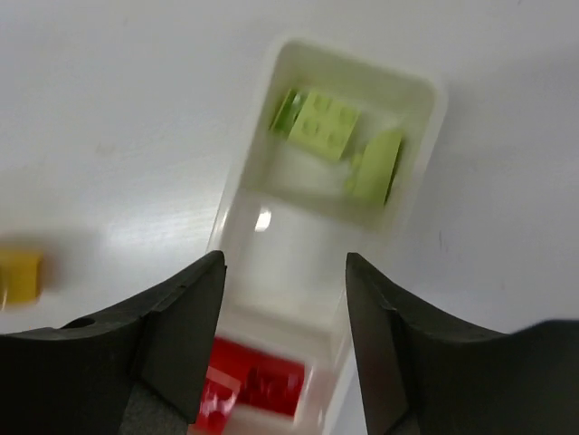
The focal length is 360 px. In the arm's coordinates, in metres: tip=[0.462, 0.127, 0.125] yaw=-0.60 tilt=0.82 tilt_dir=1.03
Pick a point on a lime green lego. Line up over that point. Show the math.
Lime green lego: at (368, 183)
Going straight down, the gripper lands at: (299, 234)
Error right in the picture ~ 0.045 m
Error up in the picture ~ 0.035 m
Picture right, in the arm's axes = (cos(yaw), sin(yaw)) = (cos(-0.60), sin(-0.60)) = (0.825, -0.565)
Picture up, in the arm's axes = (-sin(yaw), cos(yaw)) = (0.565, 0.825)
Move = error right * picture right + error up * picture up = 0.045 * (0.825, -0.565) + 0.035 * (0.565, 0.825) = (0.057, 0.003) m
Goal = tip + move = (0.462, 0.127) + (0.057, 0.003) = (0.519, 0.130) m
Length of the move = sqrt(0.057**2 + 0.003**2) = 0.057 m
Lined up before moving (within 0.02 m)? 0.057 >= 0.02, so no
